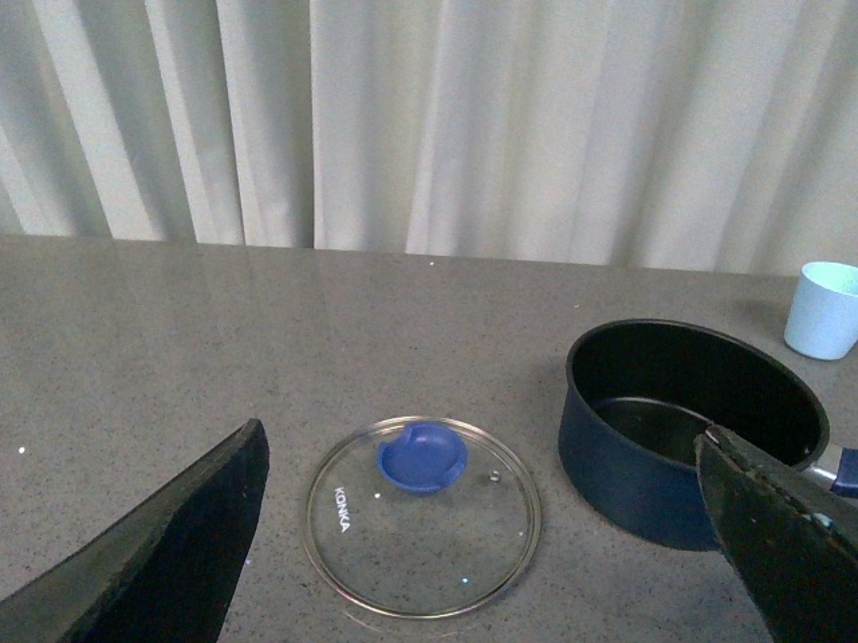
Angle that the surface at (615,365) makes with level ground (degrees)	88
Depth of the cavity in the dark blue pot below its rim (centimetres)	8.2
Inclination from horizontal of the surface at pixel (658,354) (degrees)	89
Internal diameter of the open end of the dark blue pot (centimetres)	15.4
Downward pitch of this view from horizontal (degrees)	31
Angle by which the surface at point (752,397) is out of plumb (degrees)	1
